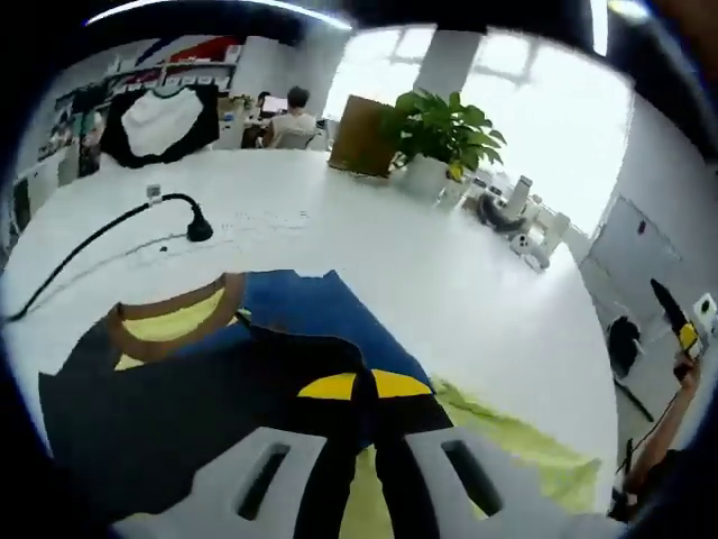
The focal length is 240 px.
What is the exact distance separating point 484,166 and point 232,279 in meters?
2.410

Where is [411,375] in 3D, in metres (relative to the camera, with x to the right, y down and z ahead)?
(0.033, 0.082, 0.163)

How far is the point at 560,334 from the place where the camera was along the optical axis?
0.283 meters

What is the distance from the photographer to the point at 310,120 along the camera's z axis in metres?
2.054

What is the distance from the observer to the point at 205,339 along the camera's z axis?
0.142 meters

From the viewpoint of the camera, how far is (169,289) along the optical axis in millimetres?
166

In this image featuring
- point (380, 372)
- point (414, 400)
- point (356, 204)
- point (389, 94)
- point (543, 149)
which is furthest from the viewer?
point (389, 94)

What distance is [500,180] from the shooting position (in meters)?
1.429

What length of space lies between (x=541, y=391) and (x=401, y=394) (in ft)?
0.716

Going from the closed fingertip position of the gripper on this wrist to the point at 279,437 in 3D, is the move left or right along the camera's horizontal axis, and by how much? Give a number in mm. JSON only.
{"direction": "left", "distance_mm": 24}

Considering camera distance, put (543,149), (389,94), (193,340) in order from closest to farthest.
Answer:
(193,340)
(543,149)
(389,94)

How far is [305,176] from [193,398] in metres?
0.551

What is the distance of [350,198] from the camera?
1.622 feet

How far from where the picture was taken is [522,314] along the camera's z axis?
0.978 feet

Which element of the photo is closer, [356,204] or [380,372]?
[380,372]

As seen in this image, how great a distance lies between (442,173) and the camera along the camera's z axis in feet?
2.146

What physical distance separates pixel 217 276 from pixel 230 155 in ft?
1.988

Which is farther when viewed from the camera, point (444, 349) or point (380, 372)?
point (444, 349)

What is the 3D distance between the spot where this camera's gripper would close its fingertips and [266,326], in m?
0.092

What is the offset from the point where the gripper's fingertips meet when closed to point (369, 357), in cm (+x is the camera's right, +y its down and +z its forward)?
(0.4, 1.9, 4.7)

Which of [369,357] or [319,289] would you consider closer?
[369,357]

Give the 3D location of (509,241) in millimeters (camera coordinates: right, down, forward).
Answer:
(434, -75, 623)

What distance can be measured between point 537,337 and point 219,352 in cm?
37.3

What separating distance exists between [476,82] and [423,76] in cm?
65.8

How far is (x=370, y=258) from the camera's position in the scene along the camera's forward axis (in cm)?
31.0

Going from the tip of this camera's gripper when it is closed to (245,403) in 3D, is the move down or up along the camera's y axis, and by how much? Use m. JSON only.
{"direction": "down", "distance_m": 0.034}

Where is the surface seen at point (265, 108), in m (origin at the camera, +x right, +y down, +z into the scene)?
(-1.295, -2.002, 2.292)
